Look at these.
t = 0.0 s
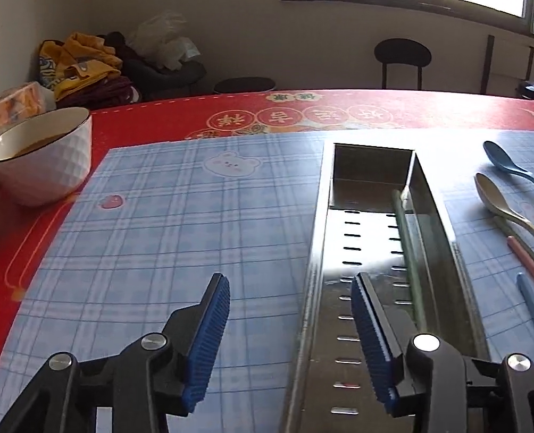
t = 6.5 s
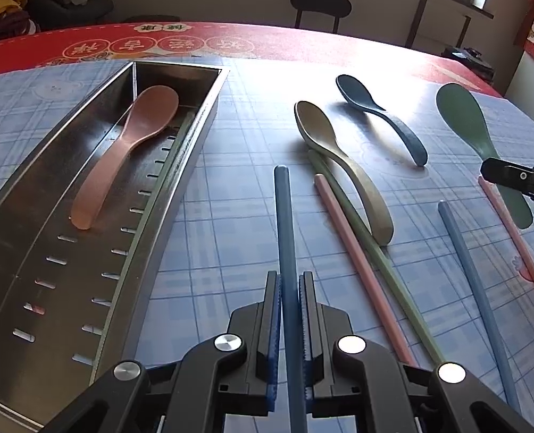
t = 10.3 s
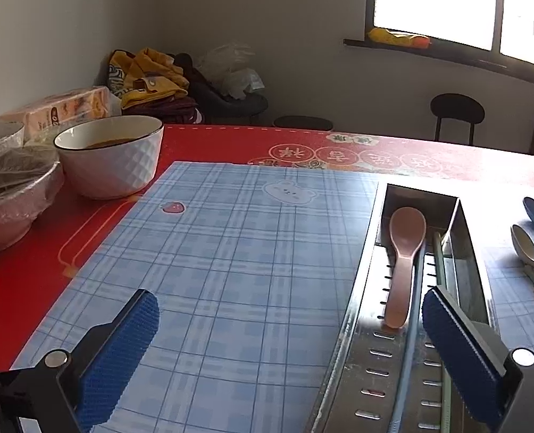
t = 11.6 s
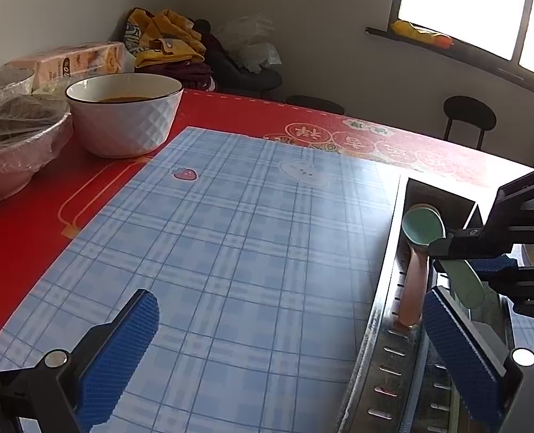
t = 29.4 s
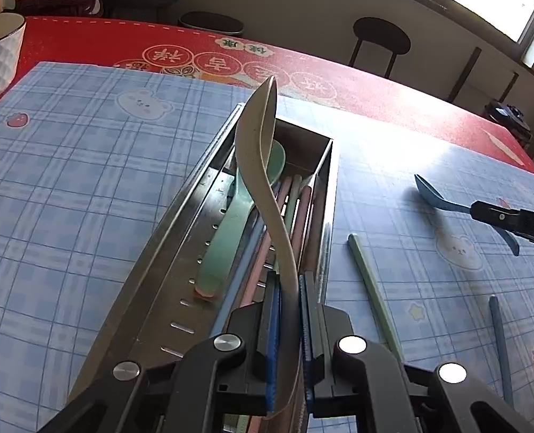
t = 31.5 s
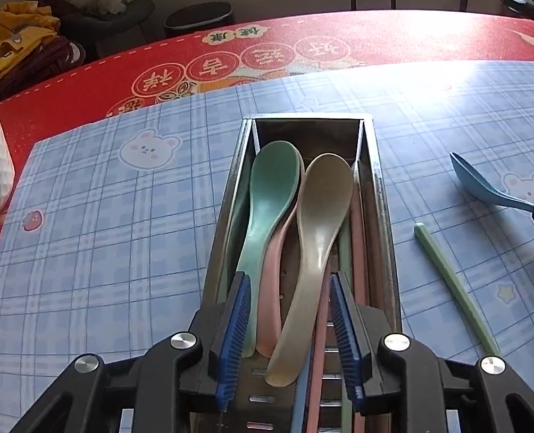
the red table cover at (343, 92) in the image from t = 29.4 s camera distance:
472 mm
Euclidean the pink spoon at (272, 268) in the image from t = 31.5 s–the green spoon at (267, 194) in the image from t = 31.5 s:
52 mm
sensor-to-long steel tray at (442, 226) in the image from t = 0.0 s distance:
202 mm
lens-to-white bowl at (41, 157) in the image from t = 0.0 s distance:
266 mm
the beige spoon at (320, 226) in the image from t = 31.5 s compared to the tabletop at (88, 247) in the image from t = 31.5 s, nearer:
the beige spoon
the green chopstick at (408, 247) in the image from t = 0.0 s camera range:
237 mm
